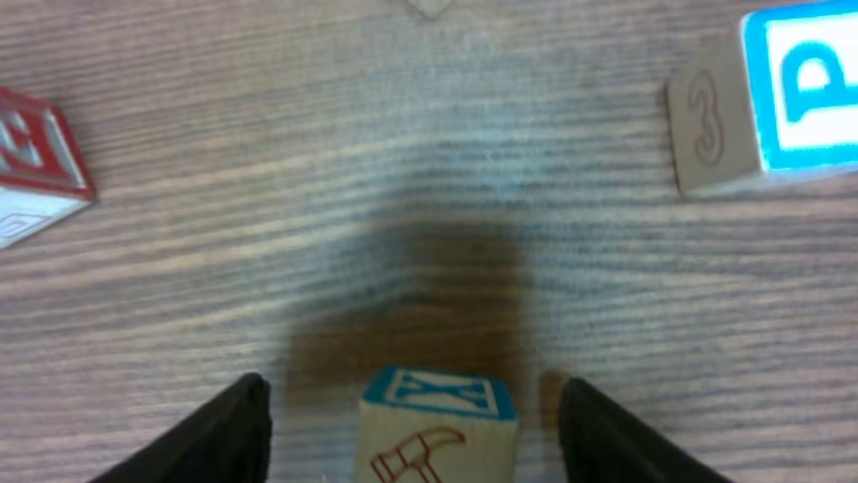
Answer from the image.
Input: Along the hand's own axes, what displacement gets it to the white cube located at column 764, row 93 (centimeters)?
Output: 6.2 cm right / 6.3 cm up / 1.0 cm forward
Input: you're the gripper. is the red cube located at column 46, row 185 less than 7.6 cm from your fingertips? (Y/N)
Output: N
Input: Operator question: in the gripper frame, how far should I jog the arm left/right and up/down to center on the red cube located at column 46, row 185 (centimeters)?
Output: 9.2 cm left / 4.0 cm up
